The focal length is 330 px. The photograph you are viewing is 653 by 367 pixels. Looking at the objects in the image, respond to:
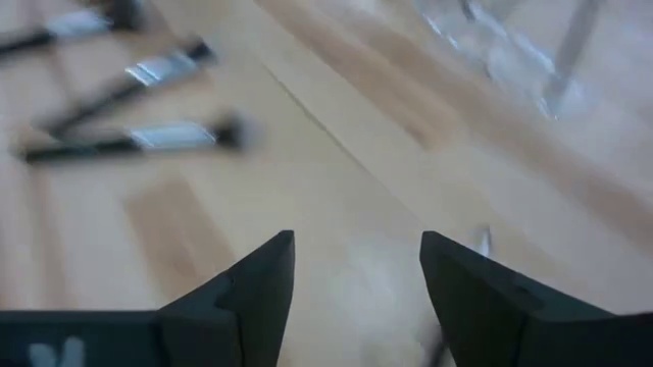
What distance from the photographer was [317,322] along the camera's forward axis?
0.512 feet

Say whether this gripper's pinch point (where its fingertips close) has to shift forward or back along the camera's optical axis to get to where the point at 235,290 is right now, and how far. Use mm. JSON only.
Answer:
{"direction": "back", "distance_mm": 43}

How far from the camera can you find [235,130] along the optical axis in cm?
22.9

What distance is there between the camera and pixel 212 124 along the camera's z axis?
0.761 ft

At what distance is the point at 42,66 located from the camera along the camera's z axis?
10.63 inches

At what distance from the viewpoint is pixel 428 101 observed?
249mm

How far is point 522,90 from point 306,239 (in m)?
0.21

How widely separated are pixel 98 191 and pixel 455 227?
212 mm

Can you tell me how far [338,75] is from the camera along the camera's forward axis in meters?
0.27

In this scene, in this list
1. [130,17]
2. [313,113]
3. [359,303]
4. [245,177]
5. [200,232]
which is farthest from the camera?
[130,17]

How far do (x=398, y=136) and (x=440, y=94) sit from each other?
0.191 feet

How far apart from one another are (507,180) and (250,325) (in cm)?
19.4

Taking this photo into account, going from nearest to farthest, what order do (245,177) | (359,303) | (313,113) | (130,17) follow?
1. (359,303)
2. (245,177)
3. (313,113)
4. (130,17)

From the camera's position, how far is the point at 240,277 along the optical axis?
7.2 centimetres

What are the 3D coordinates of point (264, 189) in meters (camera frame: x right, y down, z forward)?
(-0.038, 0.003, 0.201)

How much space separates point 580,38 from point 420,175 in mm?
238

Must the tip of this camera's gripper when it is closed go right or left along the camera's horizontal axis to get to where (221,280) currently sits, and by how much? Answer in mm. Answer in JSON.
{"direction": "left", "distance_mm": 33}

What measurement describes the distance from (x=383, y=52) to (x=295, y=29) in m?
0.09

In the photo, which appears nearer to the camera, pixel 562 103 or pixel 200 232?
pixel 200 232

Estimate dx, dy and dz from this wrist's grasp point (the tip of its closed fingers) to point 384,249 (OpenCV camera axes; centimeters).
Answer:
(2.0, 1.6, 6.9)

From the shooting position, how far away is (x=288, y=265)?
91 mm

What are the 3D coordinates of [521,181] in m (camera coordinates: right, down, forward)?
(0.121, -0.002, 0.206)

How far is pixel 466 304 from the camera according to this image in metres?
0.08

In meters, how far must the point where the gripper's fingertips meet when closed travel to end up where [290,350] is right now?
0.07

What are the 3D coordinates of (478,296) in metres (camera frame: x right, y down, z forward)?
(0.033, 0.025, 0.073)

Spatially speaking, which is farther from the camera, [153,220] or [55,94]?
[55,94]
